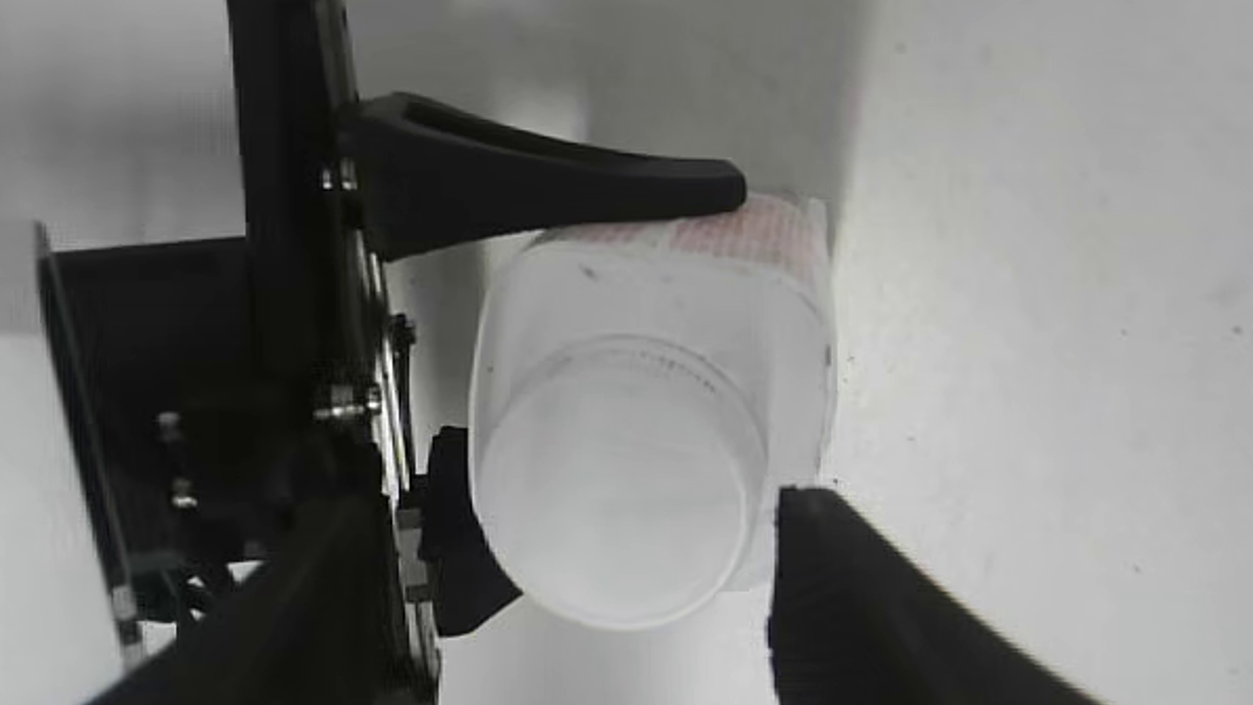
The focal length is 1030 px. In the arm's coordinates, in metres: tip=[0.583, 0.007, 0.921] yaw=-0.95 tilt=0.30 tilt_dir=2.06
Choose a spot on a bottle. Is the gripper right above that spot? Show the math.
Bottle: at (653, 380)
Where the gripper would land: (603, 515)
Gap right in the image ≈ 0.004 m
Gap up in the image ≈ 0.016 m
Image right, in the arm's axes = (cos(yaw), sin(yaw)) = (cos(-0.95), sin(-0.95)) = (0.582, -0.813)
Image up, in the arm's axes = (-sin(yaw), cos(yaw)) = (0.813, 0.582)
Move = gap right · image right + gap up · image up = 0.004 · (0.582, -0.813) + 0.016 · (0.813, 0.582) = (0.015, 0.006) m
Target = tip + move = (0.583, 0.007) + (0.015, 0.006) = (0.598, 0.013) m
Distance to move = √(0.015² + 0.006²) = 0.016 m
Lined up (within 0.02 m)? 0.016 < 0.02, so yes
